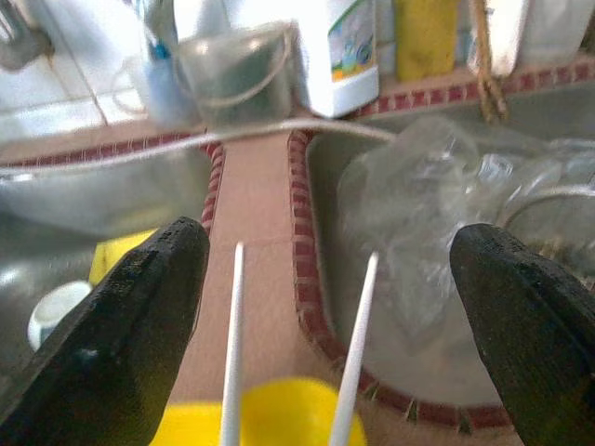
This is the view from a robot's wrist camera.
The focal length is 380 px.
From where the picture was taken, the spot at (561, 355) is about 6.2 centimetres away.
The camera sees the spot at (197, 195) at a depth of 45.7 centimetres.
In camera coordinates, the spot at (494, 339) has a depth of 8.3 centimetres.
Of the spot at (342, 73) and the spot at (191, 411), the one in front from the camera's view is the spot at (191, 411).
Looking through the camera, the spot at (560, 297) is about 6.6 centimetres away.
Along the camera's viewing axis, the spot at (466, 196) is 41.8 centimetres out.
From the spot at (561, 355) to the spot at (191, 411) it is 11.2 centimetres.
